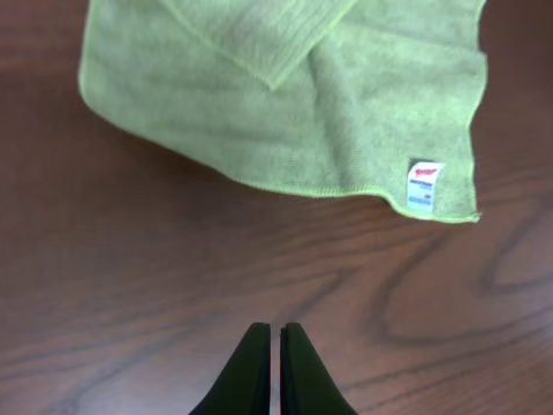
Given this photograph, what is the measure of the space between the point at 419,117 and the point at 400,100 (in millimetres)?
20

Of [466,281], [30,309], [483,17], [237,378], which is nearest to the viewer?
[237,378]

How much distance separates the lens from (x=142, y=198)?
9.18 inches

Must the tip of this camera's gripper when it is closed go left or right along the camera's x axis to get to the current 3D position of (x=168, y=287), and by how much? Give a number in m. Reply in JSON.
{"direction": "left", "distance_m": 0.064}

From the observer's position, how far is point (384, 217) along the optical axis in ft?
0.881

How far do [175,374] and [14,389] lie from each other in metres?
0.085

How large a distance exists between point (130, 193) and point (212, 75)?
0.316 ft

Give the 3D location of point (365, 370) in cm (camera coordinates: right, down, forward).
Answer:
(5.8, 10.7, 24.5)

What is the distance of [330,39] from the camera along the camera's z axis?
11.00 inches

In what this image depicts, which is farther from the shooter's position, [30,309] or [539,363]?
[539,363]

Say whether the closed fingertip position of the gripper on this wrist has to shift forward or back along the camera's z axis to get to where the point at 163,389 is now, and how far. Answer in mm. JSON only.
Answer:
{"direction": "forward", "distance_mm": 121}

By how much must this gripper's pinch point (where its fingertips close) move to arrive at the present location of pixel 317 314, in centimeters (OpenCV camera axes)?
(2.9, 3.6, 14.9)

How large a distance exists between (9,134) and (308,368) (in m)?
0.239

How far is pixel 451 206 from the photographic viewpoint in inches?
10.94

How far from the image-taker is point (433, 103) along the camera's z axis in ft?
0.947

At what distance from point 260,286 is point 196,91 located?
0.444 feet

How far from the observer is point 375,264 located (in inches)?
10.25

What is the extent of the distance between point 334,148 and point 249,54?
8.9 centimetres

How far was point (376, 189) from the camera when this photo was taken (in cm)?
25.6

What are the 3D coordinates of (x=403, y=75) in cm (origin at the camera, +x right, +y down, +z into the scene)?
(9.8, -10.1, 28.8)

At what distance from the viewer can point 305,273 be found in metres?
0.248

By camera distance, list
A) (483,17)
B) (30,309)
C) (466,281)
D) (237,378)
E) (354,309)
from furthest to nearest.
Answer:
(483,17) > (466,281) > (354,309) > (30,309) > (237,378)

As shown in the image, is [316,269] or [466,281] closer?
[316,269]

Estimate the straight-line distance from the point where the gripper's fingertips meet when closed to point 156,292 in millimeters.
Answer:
149

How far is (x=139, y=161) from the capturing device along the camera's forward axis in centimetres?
23.7

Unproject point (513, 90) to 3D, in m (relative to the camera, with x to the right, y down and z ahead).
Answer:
(0.201, -0.100, 0.318)
